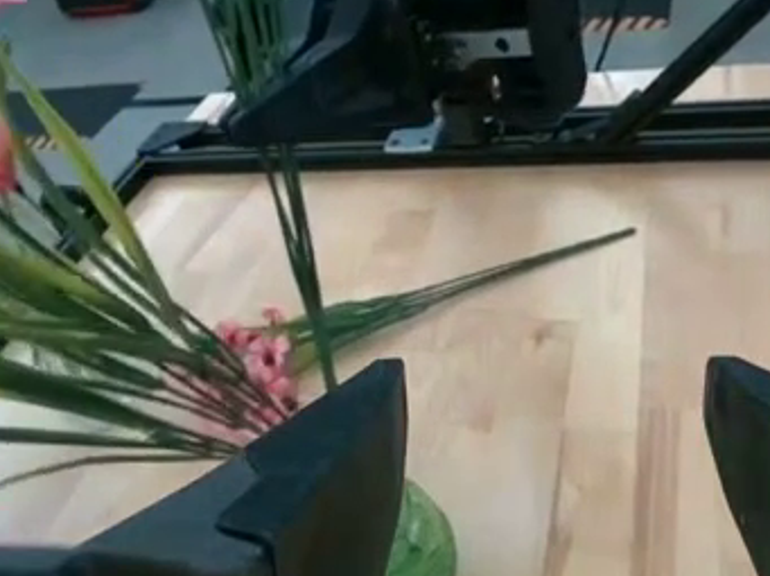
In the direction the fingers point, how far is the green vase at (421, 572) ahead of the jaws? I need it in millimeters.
190 millimeters
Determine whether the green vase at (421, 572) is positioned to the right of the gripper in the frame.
no
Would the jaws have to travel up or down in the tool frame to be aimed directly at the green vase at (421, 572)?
down
